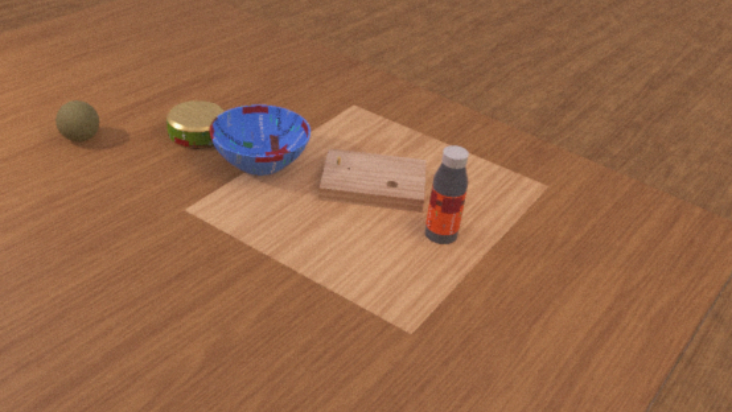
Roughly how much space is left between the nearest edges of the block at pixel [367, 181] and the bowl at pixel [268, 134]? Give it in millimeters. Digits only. 33
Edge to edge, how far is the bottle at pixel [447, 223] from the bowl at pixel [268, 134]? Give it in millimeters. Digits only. 190
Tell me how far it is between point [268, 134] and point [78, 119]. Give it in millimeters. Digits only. 257
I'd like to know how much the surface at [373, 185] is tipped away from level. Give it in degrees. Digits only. 0
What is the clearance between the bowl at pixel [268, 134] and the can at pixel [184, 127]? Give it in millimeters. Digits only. 11
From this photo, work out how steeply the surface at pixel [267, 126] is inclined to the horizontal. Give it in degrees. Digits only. 56
